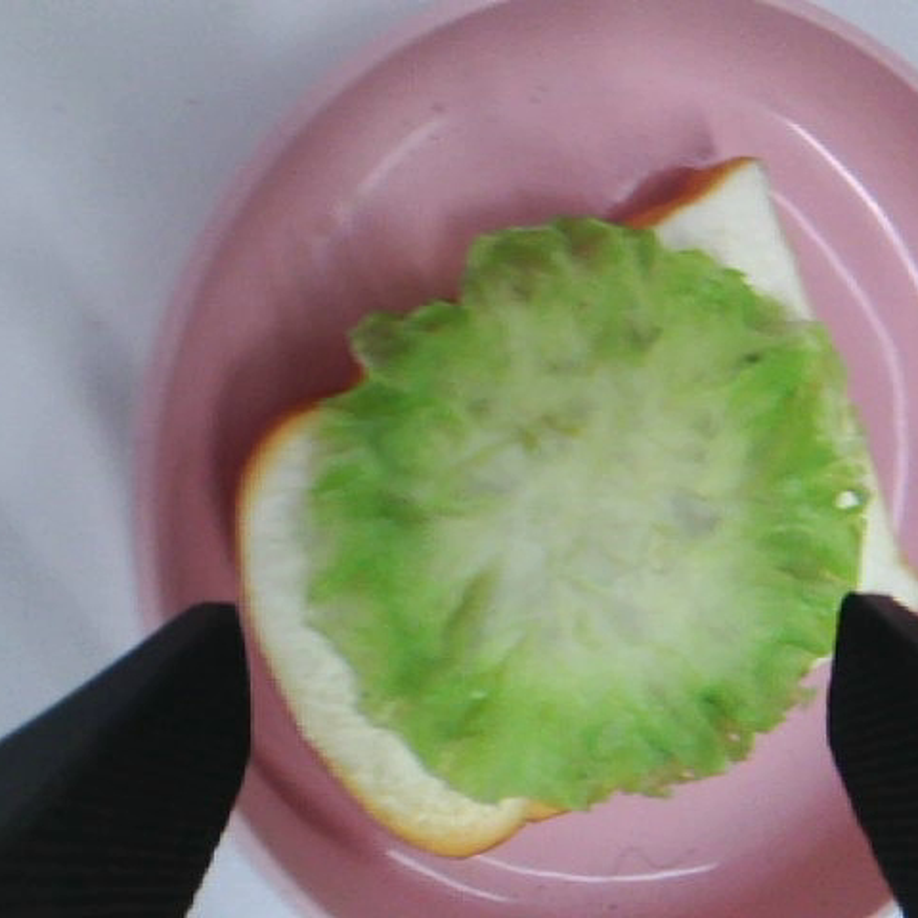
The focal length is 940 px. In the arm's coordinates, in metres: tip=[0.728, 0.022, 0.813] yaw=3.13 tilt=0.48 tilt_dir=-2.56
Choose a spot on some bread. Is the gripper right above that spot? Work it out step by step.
Bread: pixel (721, 215)
Where the gripper would land: (416, 564)
Error right in the picture ≈ 0.062 m
Error up in the picture ≈ 0.066 m
Picture right, in the arm's axes = (cos(yaw), sin(yaw)) = (cos(3.13), sin(3.13)) = (-1.000, 0.012)
Picture up, in the arm's axes = (-sin(yaw), cos(yaw)) = (-0.012, -1.000)
Move = error right * picture right + error up * picture up = 0.062 * (-1.000, 0.012) + 0.066 * (-0.012, -1.000) = (-0.063, -0.065) m
New position = tip + move = (0.728, 0.022) + (-0.063, -0.065) = (0.665, -0.043) m
Distance to move = sqrt((-0.063)^2 + (-0.065)^2) = 0.091 m
Lined up (within 0.02 m)? 0.091 >= 0.02, so no
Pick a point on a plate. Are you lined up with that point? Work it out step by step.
Plate: pixel (509, 113)
Where the gripper would land: (416, 564)
Error right in the picture ≈ 0.024 m
Error up in the picture ≈ 0.084 m
Picture right, in the arm's axes = (cos(yaw), sin(yaw)) = (cos(3.13), sin(3.13)) = (-1.000, 0.012)
Picture up, in the arm's axes = (-sin(yaw), cos(yaw)) = (-0.012, -1.000)
Move = error right * picture right + error up * picture up = 0.024 * (-1.000, 0.012) + 0.084 * (-0.012, -1.000) = (-0.025, -0.084) m
New position = tip + move = (0.728, 0.022) + (-0.025, -0.084) = (0.703, -0.062) m
Distance to move = sqrt((-0.025)^2 + (-0.084)^2) = 0.088 m
Lined up (within 0.02 m)? 0.088 >= 0.02, so no
